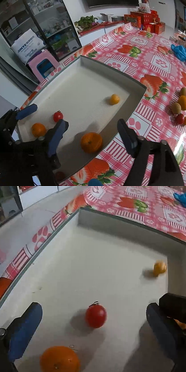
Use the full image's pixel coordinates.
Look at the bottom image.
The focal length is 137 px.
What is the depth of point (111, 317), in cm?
15.2
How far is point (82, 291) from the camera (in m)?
0.17
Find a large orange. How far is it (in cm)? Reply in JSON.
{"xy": [59, 364], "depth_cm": 9.0}
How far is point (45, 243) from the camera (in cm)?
17.5
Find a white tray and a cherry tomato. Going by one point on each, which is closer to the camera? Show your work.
White tray: at (115, 251), depth: about 21.9 cm
Cherry tomato: at (96, 316), depth: about 13.1 cm
Comparison: 13.1 < 21.9
Answer: cherry tomato
